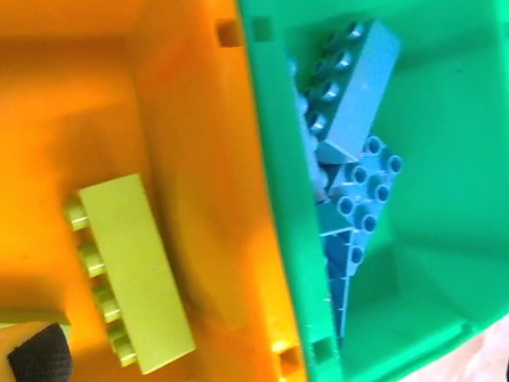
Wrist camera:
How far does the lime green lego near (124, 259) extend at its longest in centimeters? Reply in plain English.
Roughly 6.3 centimeters at its longest.
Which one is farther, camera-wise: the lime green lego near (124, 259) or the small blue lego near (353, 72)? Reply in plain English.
The small blue lego is deeper.
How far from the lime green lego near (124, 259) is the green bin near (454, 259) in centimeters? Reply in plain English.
I get 15.0 centimeters.
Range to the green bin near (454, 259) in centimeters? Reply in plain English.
21.2 centimeters.
